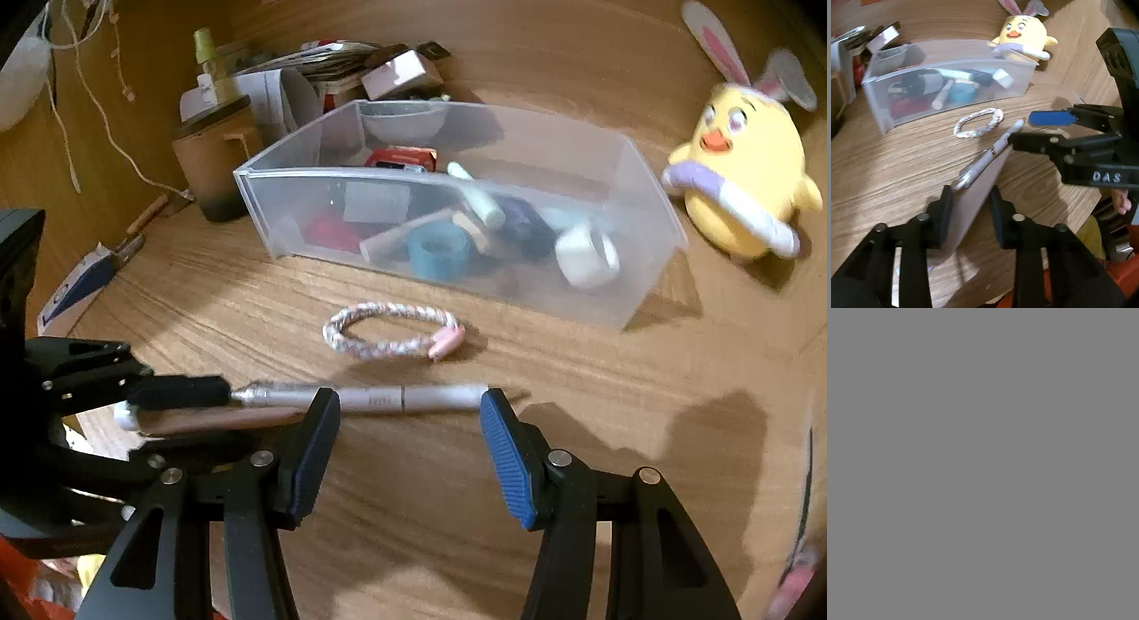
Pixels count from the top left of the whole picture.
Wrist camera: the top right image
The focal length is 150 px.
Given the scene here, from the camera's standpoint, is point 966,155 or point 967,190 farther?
point 966,155

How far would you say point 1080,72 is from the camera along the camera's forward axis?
30.5cm

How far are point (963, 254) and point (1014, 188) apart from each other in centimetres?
7.9

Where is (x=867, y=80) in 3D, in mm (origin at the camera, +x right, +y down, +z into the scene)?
(-111, -72, 93)

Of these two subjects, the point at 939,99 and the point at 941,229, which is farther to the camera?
the point at 939,99

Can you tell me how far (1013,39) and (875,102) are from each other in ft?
1.245

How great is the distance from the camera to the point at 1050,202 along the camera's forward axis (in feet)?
0.459

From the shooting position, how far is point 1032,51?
0.970 feet

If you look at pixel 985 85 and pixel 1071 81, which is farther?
pixel 1071 81

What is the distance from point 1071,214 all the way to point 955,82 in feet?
0.684

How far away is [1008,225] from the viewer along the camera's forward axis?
7.4cm

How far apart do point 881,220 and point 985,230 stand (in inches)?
3.72

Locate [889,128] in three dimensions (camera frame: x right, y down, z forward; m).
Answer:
(-0.122, -0.033, 0.157)

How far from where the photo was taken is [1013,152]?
0.564ft

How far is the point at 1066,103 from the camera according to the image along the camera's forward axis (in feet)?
0.966

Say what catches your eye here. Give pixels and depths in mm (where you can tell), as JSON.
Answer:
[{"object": "yellow chick plush", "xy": [1026, 35], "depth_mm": 287}, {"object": "pink-white braided bracelet", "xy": [979, 124]}, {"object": "clear plastic bin", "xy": [948, 69]}, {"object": "pale pink flat card", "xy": [971, 213], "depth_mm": 100}, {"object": "silver pen", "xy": [988, 156], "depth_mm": 147}]

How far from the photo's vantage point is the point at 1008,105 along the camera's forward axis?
0.753 feet

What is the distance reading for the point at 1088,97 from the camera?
1.049ft
